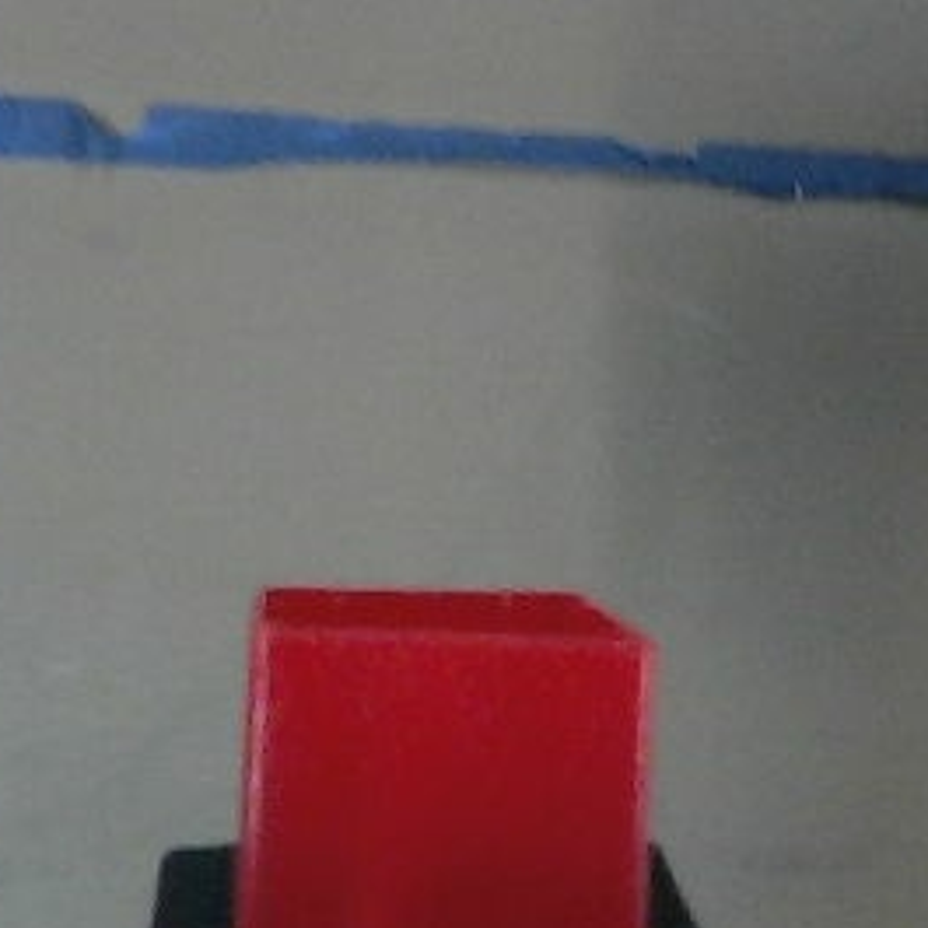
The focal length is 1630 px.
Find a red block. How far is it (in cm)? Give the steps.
Location: (442, 859)
Edge pixels: (240, 891), (646, 901)
Size in the image = √((646 − 240)² + (901 − 891)²) = 406 px
True size ≈ 3.2 cm
Distance from the camera = focal length × true size / size in the image = 1630 × 3.2 / 406 = 12.8 cm
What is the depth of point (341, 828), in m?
0.127
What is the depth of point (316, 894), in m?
0.127
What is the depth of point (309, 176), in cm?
26.3
